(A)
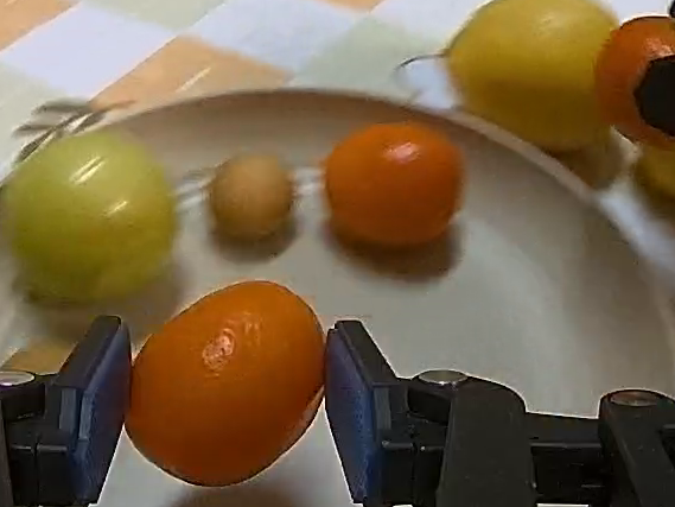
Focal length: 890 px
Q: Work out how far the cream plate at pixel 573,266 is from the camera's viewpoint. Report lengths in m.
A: 0.238
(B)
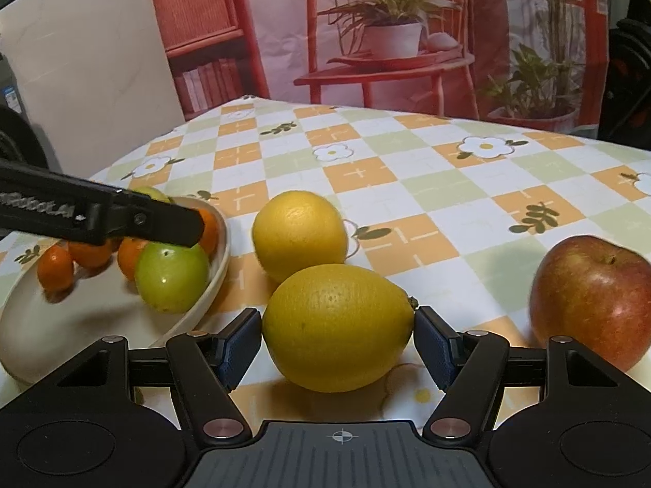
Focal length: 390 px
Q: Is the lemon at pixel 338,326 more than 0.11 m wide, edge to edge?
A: No.
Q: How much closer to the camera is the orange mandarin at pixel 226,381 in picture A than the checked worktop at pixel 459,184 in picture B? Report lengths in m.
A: 0.161
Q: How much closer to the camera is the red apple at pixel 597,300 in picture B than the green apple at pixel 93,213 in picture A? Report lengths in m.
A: 0.105
